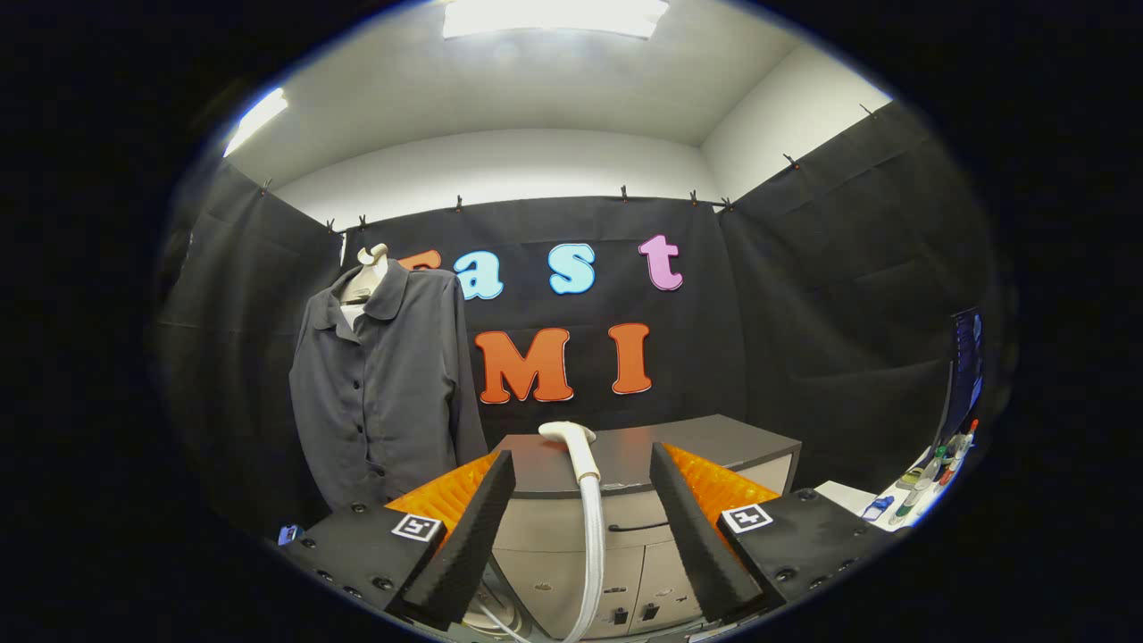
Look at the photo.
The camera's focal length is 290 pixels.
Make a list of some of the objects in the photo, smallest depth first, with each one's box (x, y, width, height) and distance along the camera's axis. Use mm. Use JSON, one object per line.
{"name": "dark gray shirt", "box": [289, 259, 199, 250], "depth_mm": 439}
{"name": "orange letter", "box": [474, 329, 99, 75], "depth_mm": 1164}
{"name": "light blue letter", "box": [454, 251, 50, 49], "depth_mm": 1187}
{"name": "orange letter", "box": [398, 250, 43, 21], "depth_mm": 1193}
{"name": "orange letter", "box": [608, 323, 44, 72], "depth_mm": 1212}
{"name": "black curtain", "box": [343, 197, 403, 250], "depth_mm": 1220}
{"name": "light blue letter", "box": [548, 244, 47, 51], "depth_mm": 1238}
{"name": "pink letter", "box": [638, 234, 45, 57], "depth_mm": 1290}

